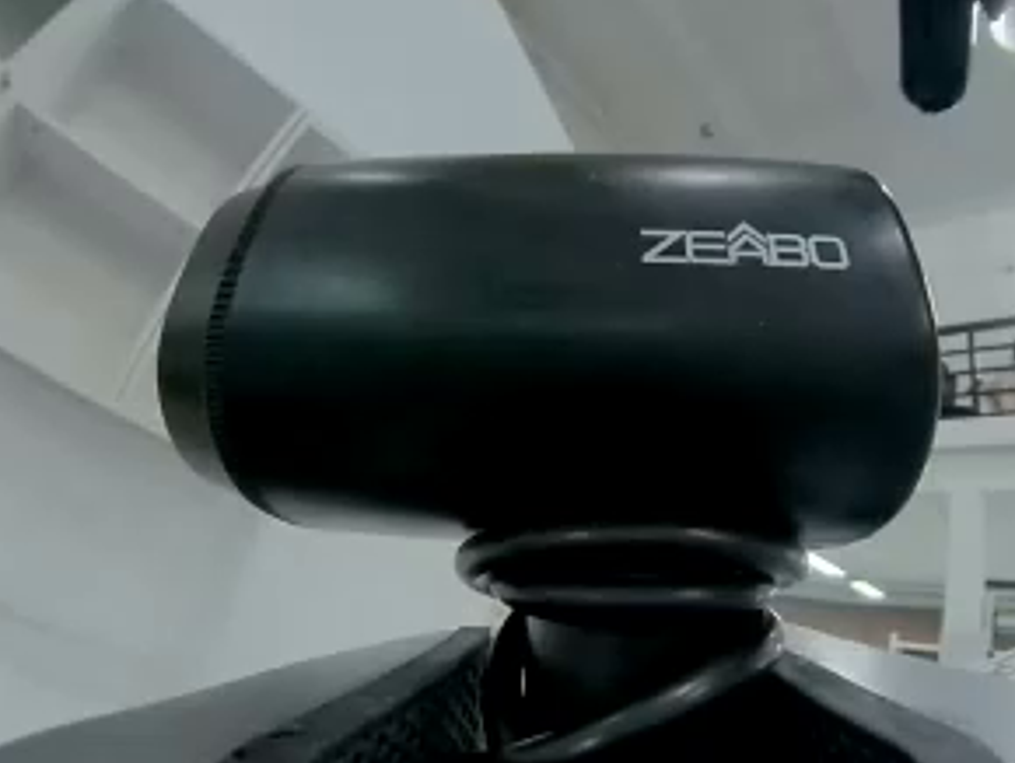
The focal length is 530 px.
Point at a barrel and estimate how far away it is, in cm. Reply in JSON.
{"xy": [558, 351], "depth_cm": 8.3}
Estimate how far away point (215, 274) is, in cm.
8.9
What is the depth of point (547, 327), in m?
0.083
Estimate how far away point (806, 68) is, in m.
3.873
